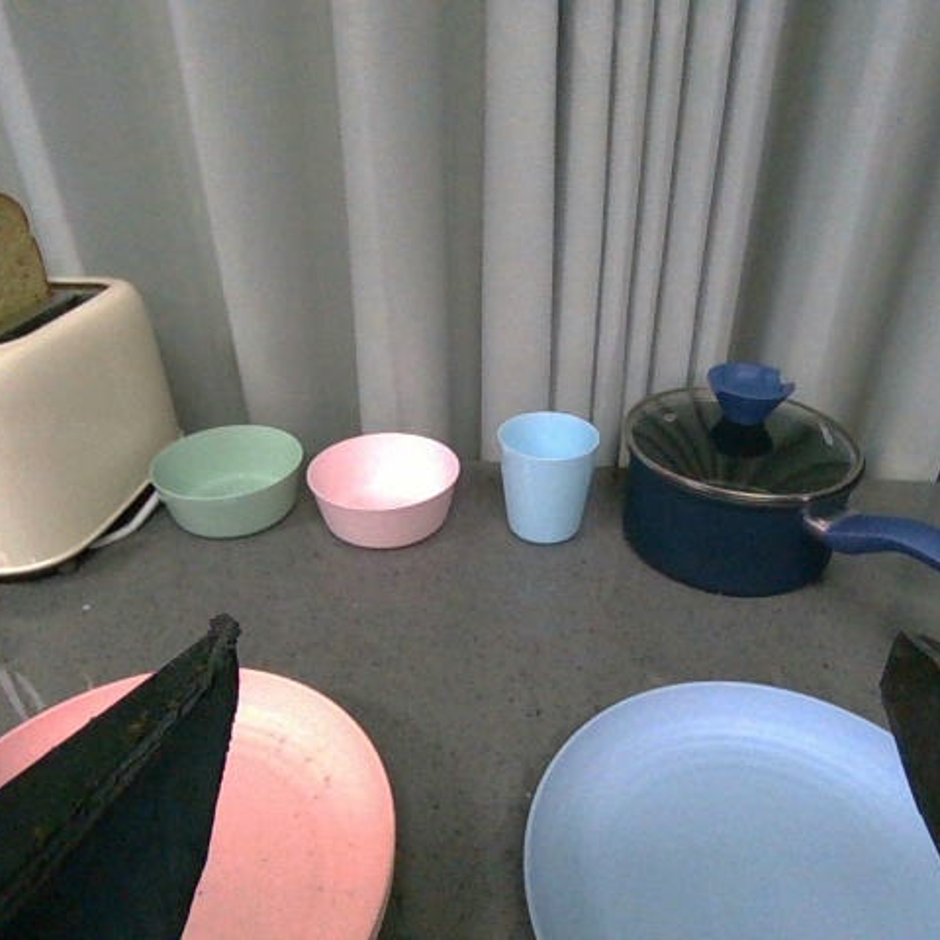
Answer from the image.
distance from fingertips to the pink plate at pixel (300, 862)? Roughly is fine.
roughly 31cm
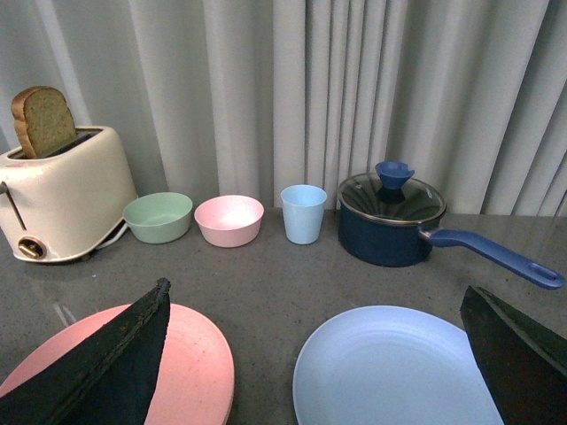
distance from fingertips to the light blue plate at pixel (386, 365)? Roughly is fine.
roughly 33cm
